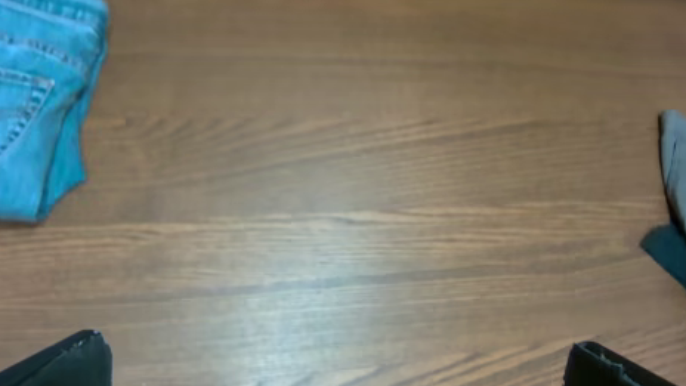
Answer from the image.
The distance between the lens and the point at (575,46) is 29.0in.
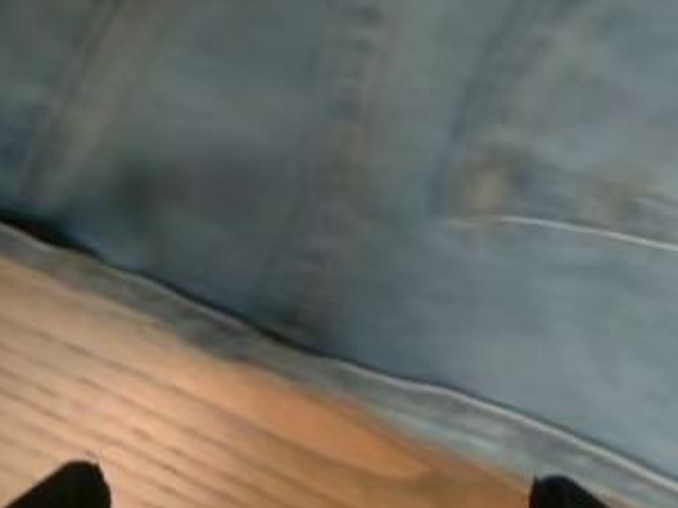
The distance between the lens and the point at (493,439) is 8.3in.
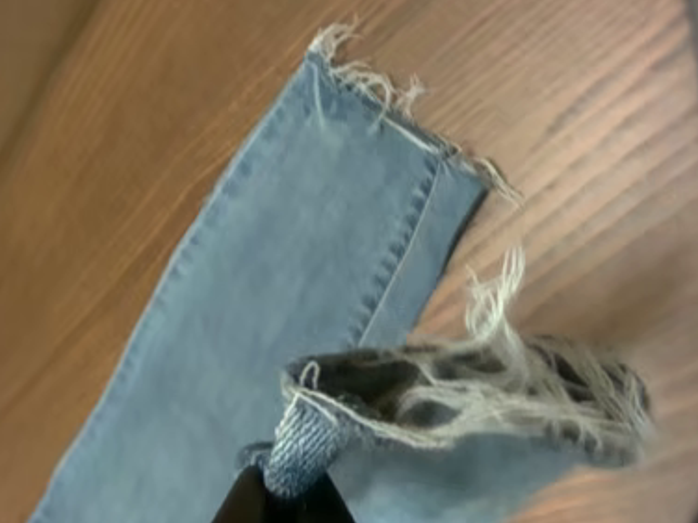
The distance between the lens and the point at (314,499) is 3.1in.
